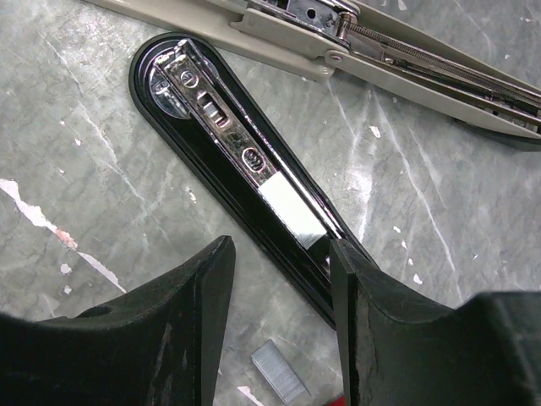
* **the point at 345,282 compared to the point at 142,243, nearer:** the point at 345,282
* **the point at 293,272 depth (from camera):** 6.6 in
* **the point at 275,74 z-depth:** 6.8 in
* **depth of the point at 253,228:** 6.5 in
* **the point at 286,97 depth:** 6.8 in
* **lens-to-point at 156,268 distance:** 6.5 in
